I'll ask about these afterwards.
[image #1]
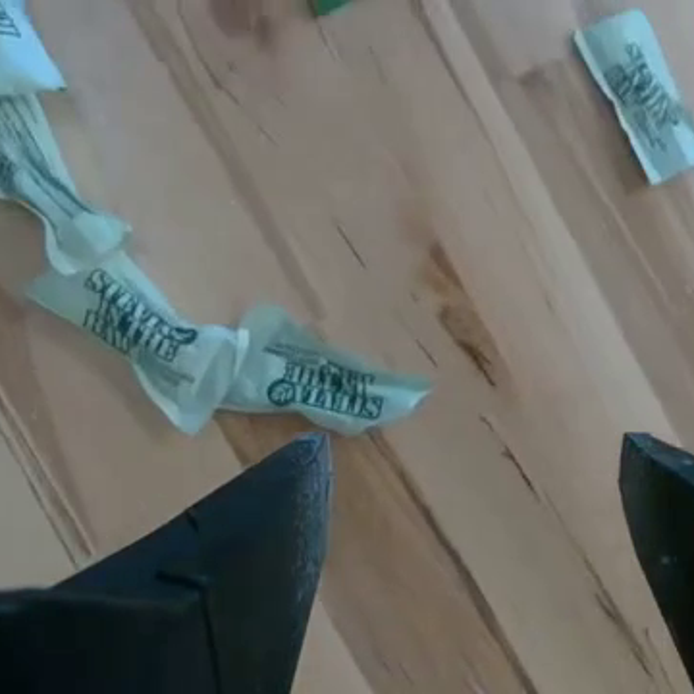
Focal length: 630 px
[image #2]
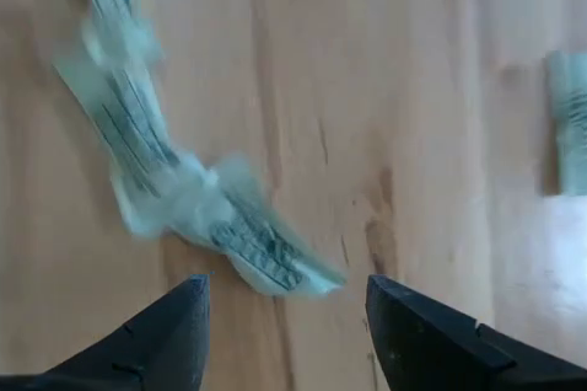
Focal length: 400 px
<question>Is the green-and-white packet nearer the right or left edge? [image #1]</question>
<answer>Right</answer>
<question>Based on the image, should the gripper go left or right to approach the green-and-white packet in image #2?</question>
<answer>Left</answer>
